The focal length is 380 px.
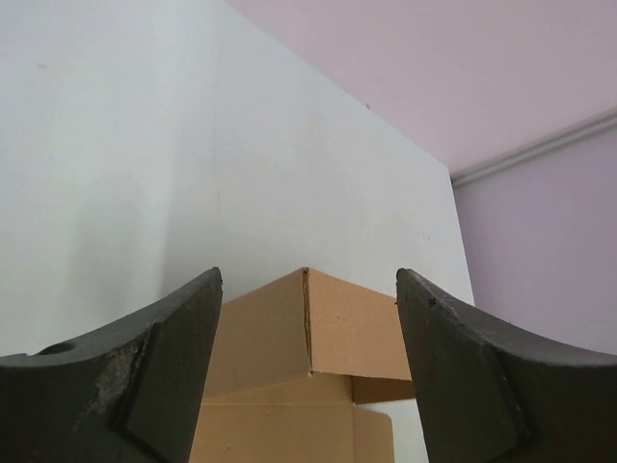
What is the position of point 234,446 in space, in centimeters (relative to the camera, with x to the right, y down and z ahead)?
(-7.2, 20.2, 34.5)

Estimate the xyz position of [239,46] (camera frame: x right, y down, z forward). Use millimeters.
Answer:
(-101, -254, 519)

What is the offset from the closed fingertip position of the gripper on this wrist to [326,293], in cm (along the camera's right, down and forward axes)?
(1.1, 2.2, 8.3)

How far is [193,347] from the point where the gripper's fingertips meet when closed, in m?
0.053

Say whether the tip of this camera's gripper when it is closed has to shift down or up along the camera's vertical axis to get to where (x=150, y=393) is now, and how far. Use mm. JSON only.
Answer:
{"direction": "down", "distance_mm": 20}

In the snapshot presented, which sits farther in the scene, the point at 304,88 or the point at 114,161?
the point at 304,88

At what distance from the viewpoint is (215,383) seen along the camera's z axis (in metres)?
0.268

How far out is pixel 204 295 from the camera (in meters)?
0.126

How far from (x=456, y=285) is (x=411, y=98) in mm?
392

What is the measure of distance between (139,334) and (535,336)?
8.9 cm

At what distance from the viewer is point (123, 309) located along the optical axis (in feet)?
1.026

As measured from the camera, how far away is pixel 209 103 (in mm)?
450

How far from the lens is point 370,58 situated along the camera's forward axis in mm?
612

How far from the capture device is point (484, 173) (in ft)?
3.102

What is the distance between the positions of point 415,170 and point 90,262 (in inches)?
26.57

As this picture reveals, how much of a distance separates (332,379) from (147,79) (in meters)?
0.402

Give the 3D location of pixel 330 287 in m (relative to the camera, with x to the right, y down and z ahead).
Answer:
(0.012, 0.037, 0.237)

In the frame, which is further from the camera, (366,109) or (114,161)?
(366,109)

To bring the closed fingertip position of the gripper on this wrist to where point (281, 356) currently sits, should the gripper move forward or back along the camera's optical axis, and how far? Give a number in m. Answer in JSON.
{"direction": "forward", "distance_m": 0.072}

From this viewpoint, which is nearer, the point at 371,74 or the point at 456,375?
the point at 456,375

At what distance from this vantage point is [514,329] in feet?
0.288

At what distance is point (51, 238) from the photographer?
290 mm

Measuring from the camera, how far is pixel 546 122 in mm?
786

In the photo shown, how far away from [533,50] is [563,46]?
0.047 m

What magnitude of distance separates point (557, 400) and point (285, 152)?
0.492 metres

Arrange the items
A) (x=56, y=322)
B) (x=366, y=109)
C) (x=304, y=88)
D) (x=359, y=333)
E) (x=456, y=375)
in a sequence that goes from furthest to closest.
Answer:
(x=366, y=109)
(x=304, y=88)
(x=56, y=322)
(x=359, y=333)
(x=456, y=375)

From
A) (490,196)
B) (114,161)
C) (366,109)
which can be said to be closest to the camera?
(114,161)
